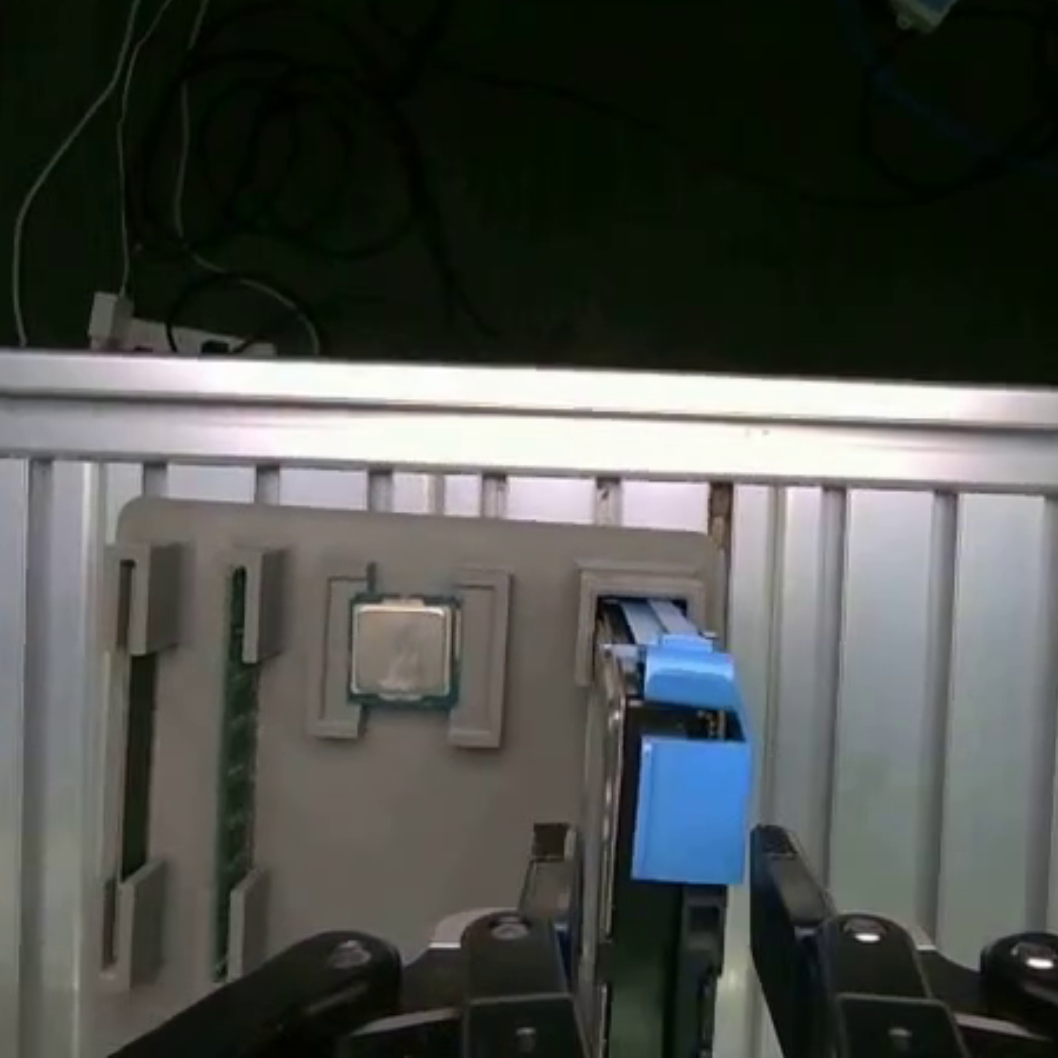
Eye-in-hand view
When rendering a z-buffer whose values increase with distance from the camera, which has the smaller value, the disk or the processor chip near <403, 650>? Return JSON.
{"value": "the disk"}
Listing the disk and the processor chip near <403, 650> by position from left to right, someone accidentally reversed the order. Which ended up last, the processor chip near <403, 650> or the disk? Return JSON.
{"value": "the processor chip"}
If the processor chip near <403, 650> had been mistakenly moved to exactly where the disk is, which way would it need to go back in the image, right or left? Return JSON.
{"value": "left"}
If the disk gets picked up only if it is not closer to the camera than the processor chip near <403, 650>, does the disk get picked up? Return JSON.
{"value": "no"}
